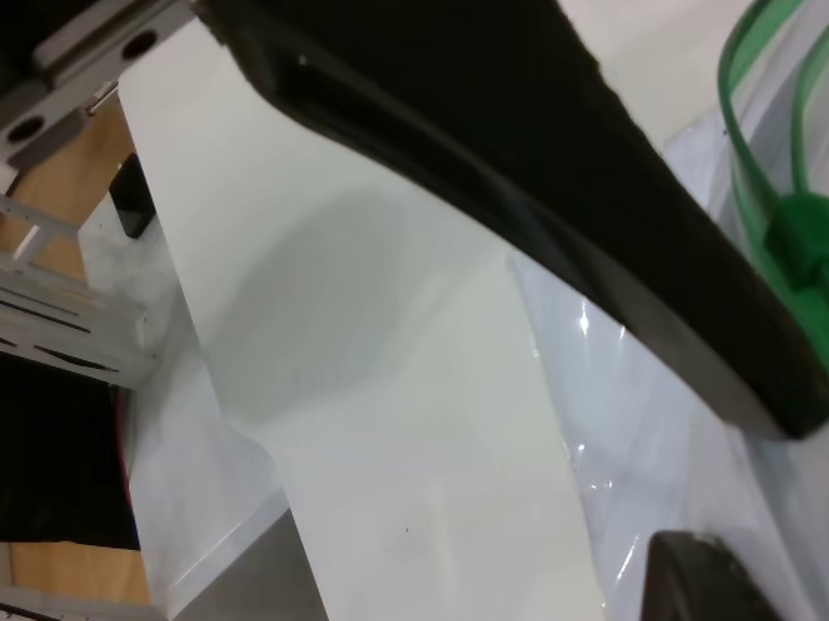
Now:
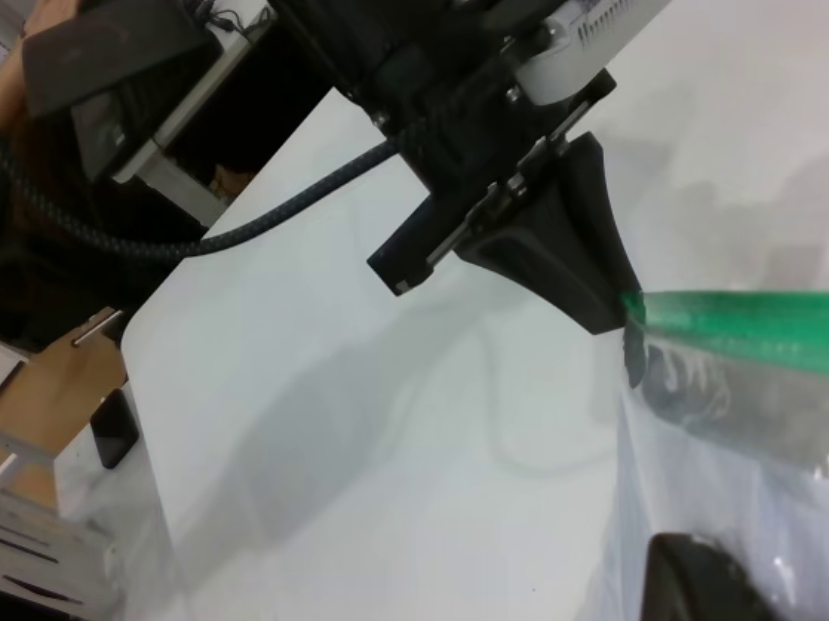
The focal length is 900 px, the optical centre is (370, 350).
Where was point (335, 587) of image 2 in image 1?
[361, 339]
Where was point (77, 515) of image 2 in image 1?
[106, 285]
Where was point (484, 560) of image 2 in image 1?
[527, 302]
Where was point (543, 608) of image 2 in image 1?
[595, 350]
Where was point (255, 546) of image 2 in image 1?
[273, 300]
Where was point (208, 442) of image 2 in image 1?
[217, 191]
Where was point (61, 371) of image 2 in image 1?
[82, 144]
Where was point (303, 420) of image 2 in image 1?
[319, 159]
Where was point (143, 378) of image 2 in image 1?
[144, 126]
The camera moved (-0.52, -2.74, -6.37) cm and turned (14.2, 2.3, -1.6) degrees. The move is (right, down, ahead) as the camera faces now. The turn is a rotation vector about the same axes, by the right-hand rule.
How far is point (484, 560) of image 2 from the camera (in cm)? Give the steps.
In image 1: (527, 302)
Lens distortion: small
With the camera's turn undone = (527, 302) rotated by (-14.2, -2.3, 1.6) degrees = (490, 531)
Shift in y = 531 − 560 = -29 px
Pixels from centre = 531 − 350 = 181 px
Depth = (focal length × move down − pixels from centre × move ahead) ÷ shift = (900 × (-2.74) − 181 × (-6.37)) ÷ (-29) = (-2466 − (-1152.97)) ÷ (-29) = -1313.03 ÷ (-29) = 45.3 cm
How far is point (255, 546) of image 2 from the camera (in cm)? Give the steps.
In image 1: (273, 300)
Lens distortion: small
With the camera's turn undone = (273, 300) rotated by (-14.2, -2.3, 1.6) degrees = (232, 522)
Shift in y = 522 − 546 = -24 px
Pixels from centre = 522 − 350 = 172 px
Depth = (focal length × move down − pixels from centre × move ahead) ÷ shift = (900 × (-2.74) − 172 × (-6.37)) ÷ (-24) = (-2466 − (-1095.64)) ÷ (-24) = -1370.36 ÷ (-24) = 57.1 cm
